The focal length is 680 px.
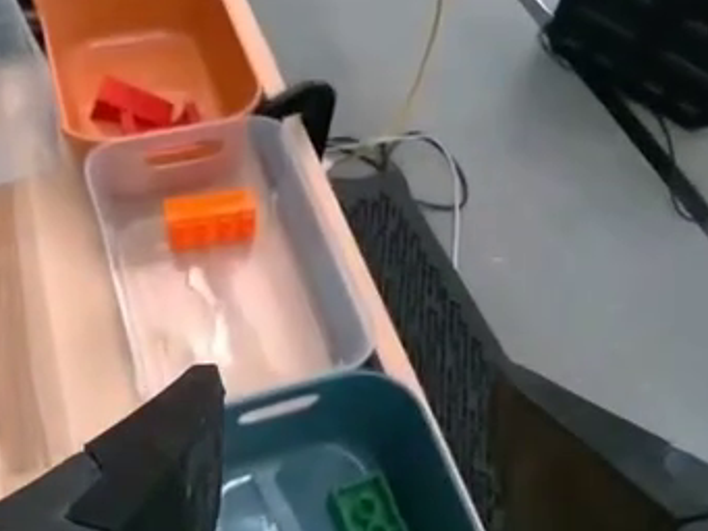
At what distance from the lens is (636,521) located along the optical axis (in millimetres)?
67

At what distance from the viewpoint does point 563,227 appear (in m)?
1.751

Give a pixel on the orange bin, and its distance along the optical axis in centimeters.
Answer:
(214,30), 56.1 centimeters

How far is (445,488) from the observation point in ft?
1.192

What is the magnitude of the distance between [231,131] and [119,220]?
10.8cm

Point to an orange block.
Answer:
(210,218)

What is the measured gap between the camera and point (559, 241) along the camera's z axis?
1.722m

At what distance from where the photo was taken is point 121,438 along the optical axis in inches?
3.00

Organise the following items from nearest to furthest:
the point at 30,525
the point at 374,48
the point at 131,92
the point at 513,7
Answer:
the point at 30,525, the point at 131,92, the point at 374,48, the point at 513,7

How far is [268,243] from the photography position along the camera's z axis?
0.509 meters

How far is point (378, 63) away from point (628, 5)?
0.675m

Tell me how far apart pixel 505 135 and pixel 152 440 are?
6.248 ft

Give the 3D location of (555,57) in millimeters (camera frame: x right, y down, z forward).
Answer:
(601, -631, 2123)

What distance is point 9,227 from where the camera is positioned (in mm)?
474

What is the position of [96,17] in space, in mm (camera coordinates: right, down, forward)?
(-226, -218, 573)

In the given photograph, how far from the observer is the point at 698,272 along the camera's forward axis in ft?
5.746

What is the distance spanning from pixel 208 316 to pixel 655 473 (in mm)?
419

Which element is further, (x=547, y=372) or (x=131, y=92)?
(x=547, y=372)
